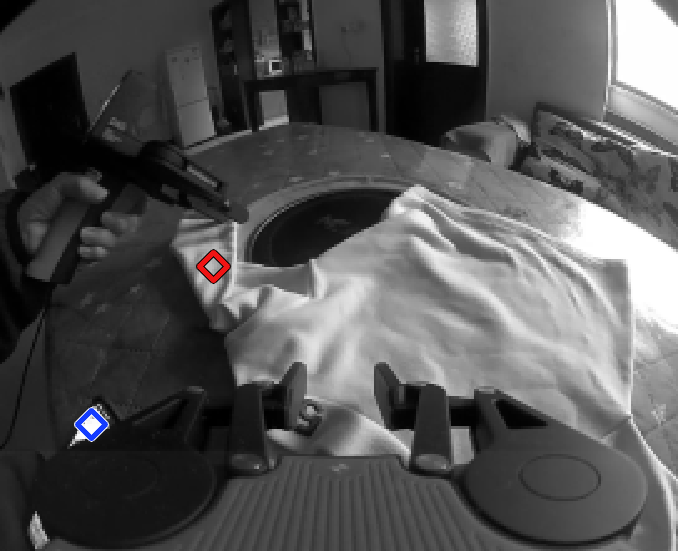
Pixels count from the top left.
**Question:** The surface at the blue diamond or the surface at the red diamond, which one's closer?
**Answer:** the surface at the blue diamond

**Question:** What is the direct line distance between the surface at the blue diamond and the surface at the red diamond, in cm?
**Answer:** 18.6 centimetres

